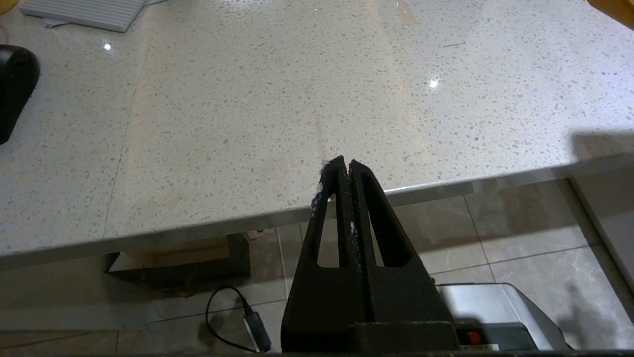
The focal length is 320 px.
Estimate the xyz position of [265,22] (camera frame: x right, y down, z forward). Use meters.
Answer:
(-0.058, -0.179, 0.358)

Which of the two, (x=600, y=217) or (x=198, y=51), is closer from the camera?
(x=198, y=51)

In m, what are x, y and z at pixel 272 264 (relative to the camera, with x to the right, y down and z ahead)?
(-0.156, 0.281, 1.116)

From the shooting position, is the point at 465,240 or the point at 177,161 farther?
the point at 465,240

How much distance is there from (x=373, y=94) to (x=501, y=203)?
3.574 feet

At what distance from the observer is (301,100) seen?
0.31 meters

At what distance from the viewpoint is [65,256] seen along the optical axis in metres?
0.27

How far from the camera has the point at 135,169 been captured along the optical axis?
0.28 meters

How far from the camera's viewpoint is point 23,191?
27.6 centimetres

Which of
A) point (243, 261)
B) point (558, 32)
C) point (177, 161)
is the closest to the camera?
point (177, 161)

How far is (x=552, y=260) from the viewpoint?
1.10 meters

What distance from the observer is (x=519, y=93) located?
31.4 cm

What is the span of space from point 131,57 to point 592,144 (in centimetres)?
45.8

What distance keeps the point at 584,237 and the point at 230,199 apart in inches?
52.71

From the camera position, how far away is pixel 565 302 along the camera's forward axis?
3.420ft

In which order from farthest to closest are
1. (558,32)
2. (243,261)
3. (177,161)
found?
(243,261)
(558,32)
(177,161)

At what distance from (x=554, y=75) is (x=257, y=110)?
0.987ft

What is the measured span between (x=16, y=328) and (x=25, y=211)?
52.1 cm

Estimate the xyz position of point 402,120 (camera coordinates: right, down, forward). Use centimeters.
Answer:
(7.9, -5.8, 30.1)

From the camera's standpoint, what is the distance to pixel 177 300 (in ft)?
3.52

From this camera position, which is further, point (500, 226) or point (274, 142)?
point (500, 226)

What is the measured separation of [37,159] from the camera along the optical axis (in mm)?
288

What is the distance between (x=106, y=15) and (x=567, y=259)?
4.580 ft
